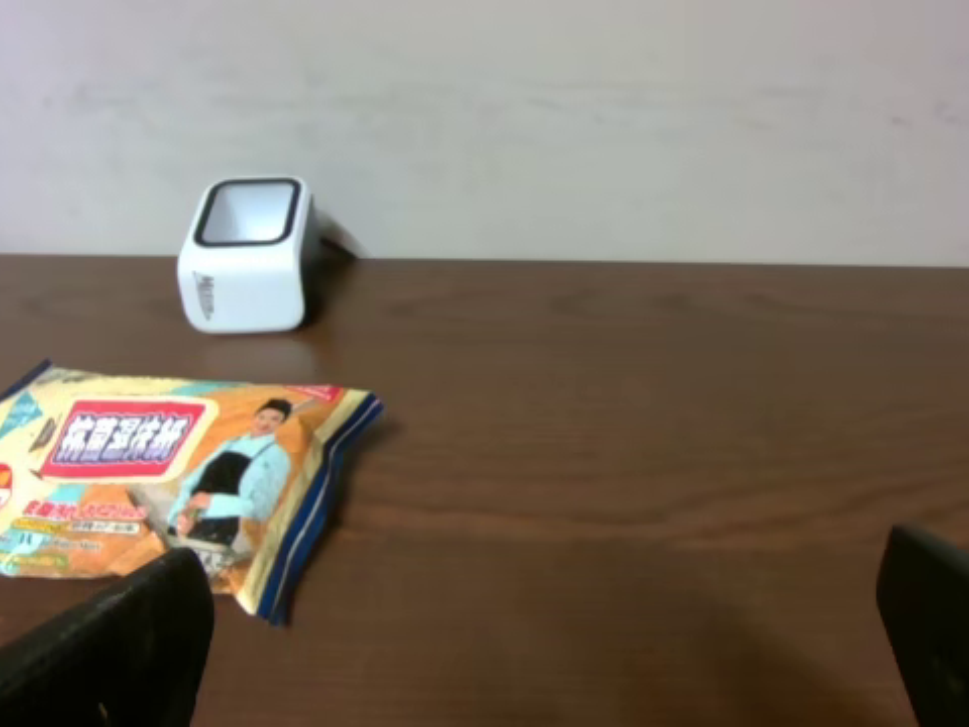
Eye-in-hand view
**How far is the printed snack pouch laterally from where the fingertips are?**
Left 18 centimetres.

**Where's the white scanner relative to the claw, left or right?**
Left.

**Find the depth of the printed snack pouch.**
Approx. 30 centimetres.

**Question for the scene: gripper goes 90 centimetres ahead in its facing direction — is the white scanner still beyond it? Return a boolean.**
False

